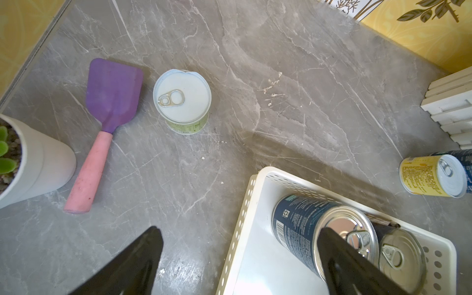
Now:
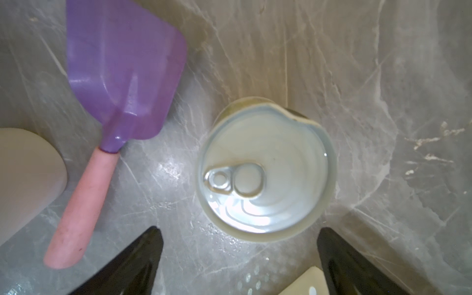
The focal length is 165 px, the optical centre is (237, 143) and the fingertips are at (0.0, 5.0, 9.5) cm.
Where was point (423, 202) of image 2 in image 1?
[286, 117]
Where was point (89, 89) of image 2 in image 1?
[95, 105]
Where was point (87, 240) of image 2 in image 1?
[94, 193]
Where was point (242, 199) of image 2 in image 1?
[177, 107]
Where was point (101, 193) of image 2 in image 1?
[103, 157]
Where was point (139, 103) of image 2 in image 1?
[122, 106]
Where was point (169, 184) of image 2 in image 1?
[145, 148]
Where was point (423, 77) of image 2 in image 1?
[248, 66]
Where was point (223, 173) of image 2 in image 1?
[166, 97]
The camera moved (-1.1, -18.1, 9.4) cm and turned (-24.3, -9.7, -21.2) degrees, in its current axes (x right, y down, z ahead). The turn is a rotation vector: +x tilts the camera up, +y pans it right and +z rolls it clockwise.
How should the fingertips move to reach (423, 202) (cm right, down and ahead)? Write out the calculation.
In image 1: (286, 117)
Lens distortion: small
With the camera's turn undone = (286, 117) rotated by (24.3, 9.7, 21.2) degrees = (351, 63)
Disparity in y = 63 - 202 = -139 px
Pixels from centre = 63 - 143 = -80 px
Depth = (focal length * move down - pixels from centre * move ahead) / disparity = (165 * (-18.1) - (-80) * 9.4) / (-139) = (-2986.5 - (-752)) / (-139) = -2234.5 / (-139) = 16.1 cm
Right of the camera ≈ 18.3 cm
Down from the camera ≈ 5.5 cm
From the fingertips = (right, down, depth) - fingertips = (18.3, 5.5, 16.1) - (0.0, 5.0, 9.5) = (18.3, 0.5, 6.6) cm
Between the fingers? no
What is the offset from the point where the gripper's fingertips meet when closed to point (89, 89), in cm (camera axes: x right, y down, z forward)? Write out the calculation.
In image 1: (95, 105)
Lens distortion: small
With the camera's turn undone = (95, 105) rotated by (24.3, 9.7, 21.2) degrees = (146, -26)
Disparity in y = -26 - 89 = -115 px
Pixels from centre = -26 - 143 = -169 px
Depth = (focal length * move down - pixels from centre * move ahead) / disparity = (165 * (-18.1) - (-169) * 9.4) / (-115) = (-2986.5 - (-1588.6)) / (-115) = -1397.9 / (-115) = 12.2 cm
Right of the camera ≈ -11.0 cm
Down from the camera ≈ -3.7 cm
From the fingertips = (right, down, depth) - fingertips = (-11.0, -3.7, 12.2) - (0.0, 5.0, 9.5) = (-11.0, -8.7, 2.7) cm
Between the fingers? no
